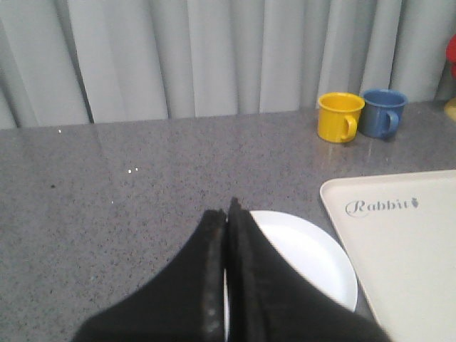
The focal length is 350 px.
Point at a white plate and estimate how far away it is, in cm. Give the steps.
Pixel: (313, 257)
Edge pixels: (271, 211), (356, 297)
Apparent size = √((356 − 271)² + (297 − 211)²) = 121 px
Real size ≈ 14.1 cm
Depth = focal length × real size ÷ apparent size = 350 × 14.1 ÷ 121 = 40.8 cm
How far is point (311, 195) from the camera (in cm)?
50.1
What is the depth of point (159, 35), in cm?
64.4
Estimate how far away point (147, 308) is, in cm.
6.2
